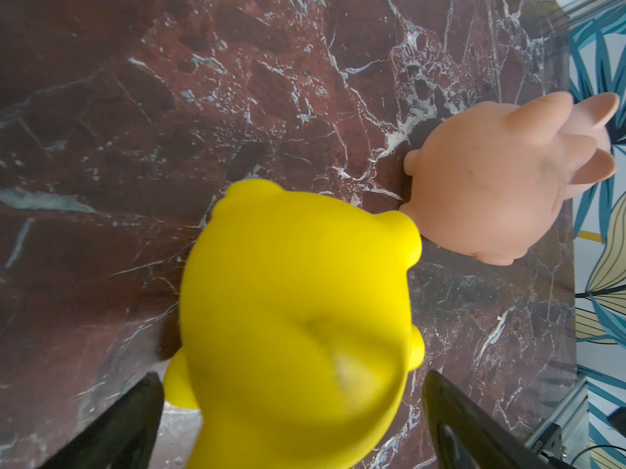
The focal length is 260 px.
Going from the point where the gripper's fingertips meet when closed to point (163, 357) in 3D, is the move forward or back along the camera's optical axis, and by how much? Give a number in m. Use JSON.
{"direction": "forward", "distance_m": 0.044}

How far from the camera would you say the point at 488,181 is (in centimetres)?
19.3

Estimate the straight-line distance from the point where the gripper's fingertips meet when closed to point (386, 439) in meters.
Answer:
0.209

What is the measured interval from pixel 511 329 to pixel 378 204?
322 mm

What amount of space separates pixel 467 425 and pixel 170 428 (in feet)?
0.484

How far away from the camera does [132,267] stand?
13.0cm

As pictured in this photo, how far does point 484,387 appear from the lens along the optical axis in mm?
359

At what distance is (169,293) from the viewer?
14.1 centimetres

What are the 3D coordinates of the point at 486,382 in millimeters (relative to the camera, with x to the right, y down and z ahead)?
(221, 179, 361)

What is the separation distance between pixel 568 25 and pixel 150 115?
2.708 feet

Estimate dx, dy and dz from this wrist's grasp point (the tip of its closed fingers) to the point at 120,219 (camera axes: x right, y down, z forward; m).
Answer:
(-0.091, -0.057, 0.032)

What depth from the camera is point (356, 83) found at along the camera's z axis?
227 millimetres

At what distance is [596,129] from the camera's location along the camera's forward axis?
276 millimetres

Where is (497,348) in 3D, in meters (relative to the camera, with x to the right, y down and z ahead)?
(0.248, 0.146, 0.381)

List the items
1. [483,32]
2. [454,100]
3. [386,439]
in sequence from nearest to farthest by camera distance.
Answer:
[386,439] → [454,100] → [483,32]

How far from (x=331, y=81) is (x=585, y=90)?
72.1 cm

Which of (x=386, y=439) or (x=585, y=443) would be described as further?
(x=585, y=443)

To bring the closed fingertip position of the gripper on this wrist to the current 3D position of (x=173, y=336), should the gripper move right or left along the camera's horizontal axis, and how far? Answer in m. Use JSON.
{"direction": "left", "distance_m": 0.071}

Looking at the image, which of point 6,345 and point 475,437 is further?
point 6,345

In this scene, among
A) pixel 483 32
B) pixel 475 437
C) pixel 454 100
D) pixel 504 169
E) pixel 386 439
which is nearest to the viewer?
pixel 475 437

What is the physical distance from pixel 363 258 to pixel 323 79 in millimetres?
167

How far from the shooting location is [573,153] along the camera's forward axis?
208mm

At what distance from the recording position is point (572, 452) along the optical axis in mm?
567

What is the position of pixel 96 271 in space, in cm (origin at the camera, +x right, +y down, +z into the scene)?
(-10.7, 1.7, 12.1)

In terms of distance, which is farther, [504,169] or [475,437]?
[504,169]

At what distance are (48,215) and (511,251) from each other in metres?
0.287

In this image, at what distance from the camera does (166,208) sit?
0.140 m
